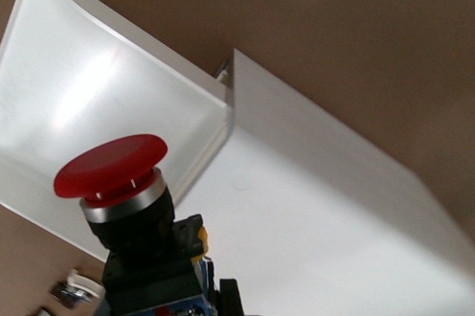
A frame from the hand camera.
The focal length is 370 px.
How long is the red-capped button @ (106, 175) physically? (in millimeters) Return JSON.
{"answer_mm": 37}
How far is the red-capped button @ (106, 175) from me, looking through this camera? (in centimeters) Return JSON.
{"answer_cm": 11.1}
